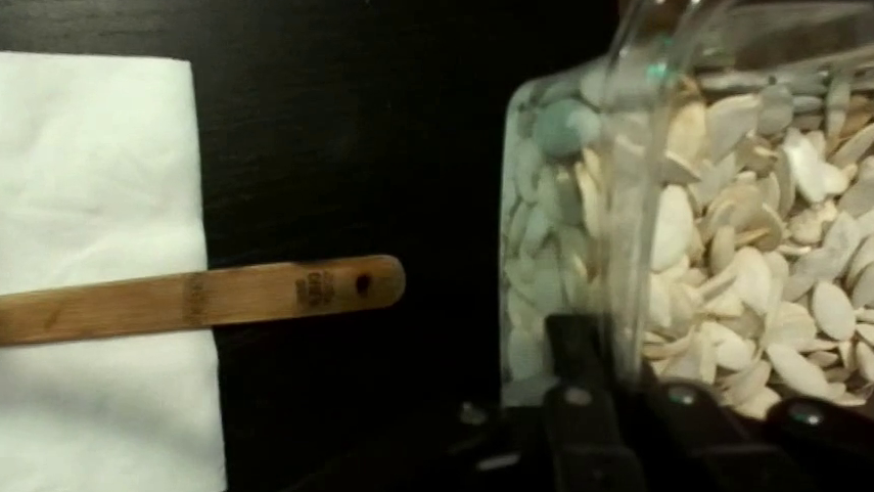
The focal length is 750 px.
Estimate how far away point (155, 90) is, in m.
0.264
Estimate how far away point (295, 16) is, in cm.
29.0
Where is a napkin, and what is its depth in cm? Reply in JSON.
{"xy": [1, 194], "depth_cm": 24.1}
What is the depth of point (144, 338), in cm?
26.9
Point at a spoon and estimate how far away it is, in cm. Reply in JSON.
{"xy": [246, 302], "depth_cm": 28.4}
